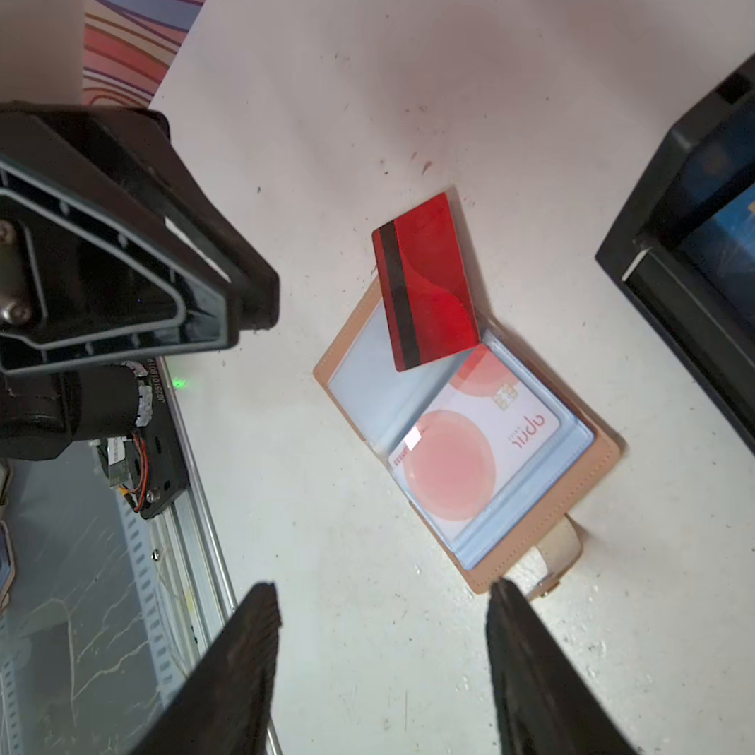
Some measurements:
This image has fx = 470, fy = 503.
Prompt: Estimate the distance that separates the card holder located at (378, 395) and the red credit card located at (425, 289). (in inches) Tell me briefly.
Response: Around 2.6 inches.

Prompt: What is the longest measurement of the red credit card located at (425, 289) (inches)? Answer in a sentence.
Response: I make the red credit card located at (425, 289) about 3.3 inches.

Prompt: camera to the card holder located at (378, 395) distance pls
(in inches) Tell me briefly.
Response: Estimated at 11.1 inches.

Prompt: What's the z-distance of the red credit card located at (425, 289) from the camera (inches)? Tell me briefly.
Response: Approximately 10.6 inches.

